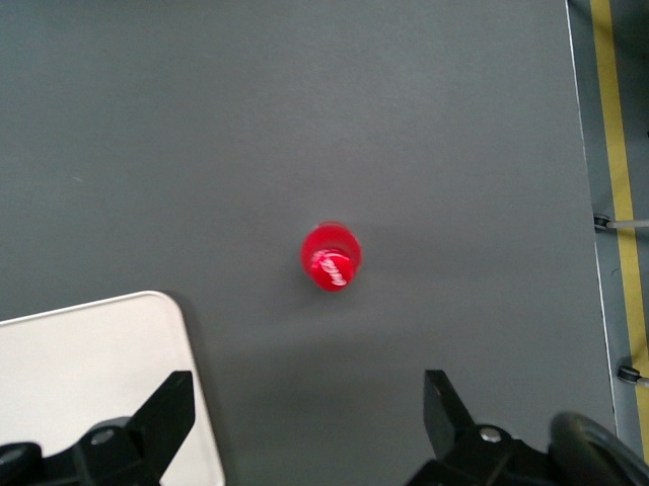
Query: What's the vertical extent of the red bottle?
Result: 7.2 inches
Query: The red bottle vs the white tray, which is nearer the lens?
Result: the red bottle
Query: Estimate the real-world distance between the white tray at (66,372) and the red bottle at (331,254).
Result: 14.6 inches
